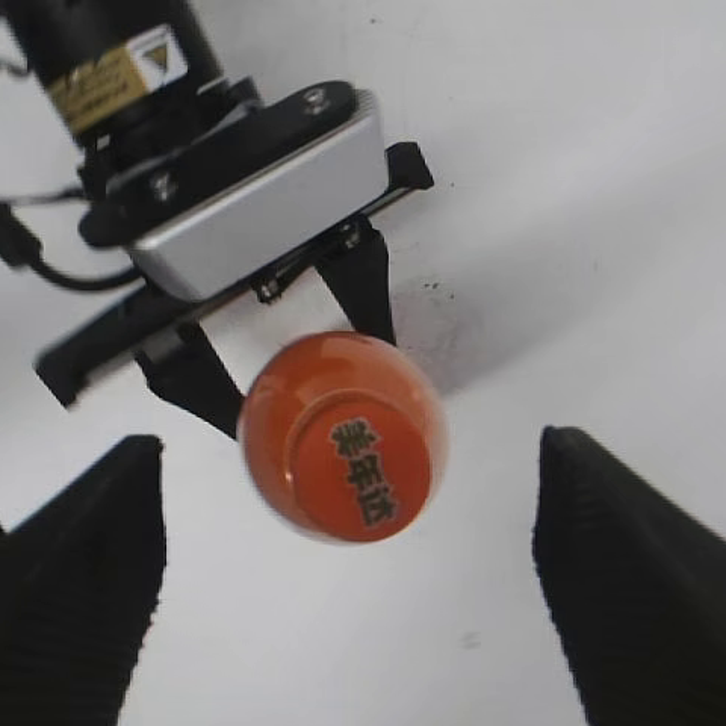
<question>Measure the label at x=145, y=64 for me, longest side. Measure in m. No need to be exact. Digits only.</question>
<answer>0.04</answer>
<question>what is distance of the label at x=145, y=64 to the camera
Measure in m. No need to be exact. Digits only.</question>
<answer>0.24</answer>
